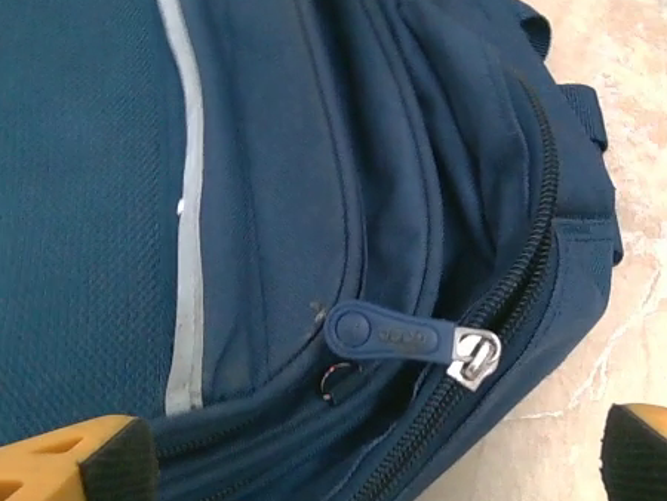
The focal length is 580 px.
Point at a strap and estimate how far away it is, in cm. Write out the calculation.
Position in the image: (583, 97)
Edges: (574, 84), (607, 139)
Span in the image = √((607 − 574)² + (139 − 84)²) = 64 px
Physical span ≈ 2.4 cm
Distance from the camera = focal length × physical span / span in the image = 580 × 2.4 / 64 = 21.8 cm
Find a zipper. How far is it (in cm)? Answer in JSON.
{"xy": [507, 304], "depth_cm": 14.1}
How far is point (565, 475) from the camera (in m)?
0.17
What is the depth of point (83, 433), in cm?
8.3
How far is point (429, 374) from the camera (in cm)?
14.0
